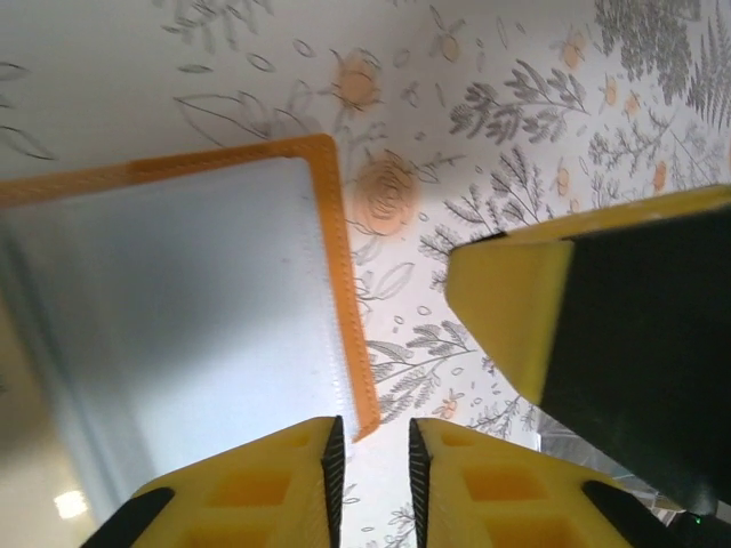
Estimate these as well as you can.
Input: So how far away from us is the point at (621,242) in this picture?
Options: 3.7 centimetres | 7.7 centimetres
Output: 7.7 centimetres
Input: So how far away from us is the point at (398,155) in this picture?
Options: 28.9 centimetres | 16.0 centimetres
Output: 16.0 centimetres
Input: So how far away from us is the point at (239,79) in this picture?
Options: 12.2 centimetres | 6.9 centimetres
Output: 12.2 centimetres
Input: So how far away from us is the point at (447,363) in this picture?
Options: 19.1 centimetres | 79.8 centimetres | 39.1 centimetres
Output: 19.1 centimetres
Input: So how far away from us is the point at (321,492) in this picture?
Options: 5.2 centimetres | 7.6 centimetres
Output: 7.6 centimetres
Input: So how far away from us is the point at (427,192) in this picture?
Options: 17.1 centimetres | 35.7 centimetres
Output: 17.1 centimetres
